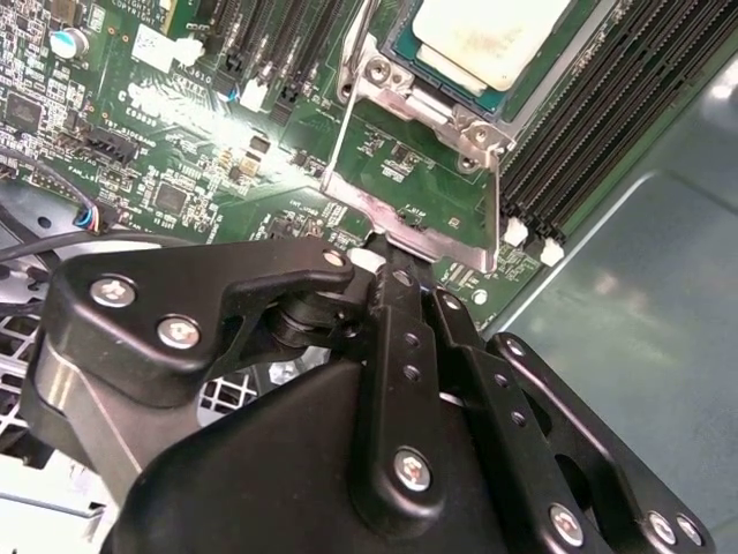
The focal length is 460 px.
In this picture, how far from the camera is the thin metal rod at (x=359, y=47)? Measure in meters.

approx. 0.159 meters

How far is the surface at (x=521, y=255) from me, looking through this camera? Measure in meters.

approx. 0.213 meters

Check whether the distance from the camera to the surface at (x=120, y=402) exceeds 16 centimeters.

nope

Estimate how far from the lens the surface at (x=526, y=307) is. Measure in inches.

approx. 8.7 inches

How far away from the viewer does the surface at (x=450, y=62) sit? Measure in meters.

approx. 0.159 meters

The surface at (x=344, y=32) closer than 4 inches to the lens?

nope

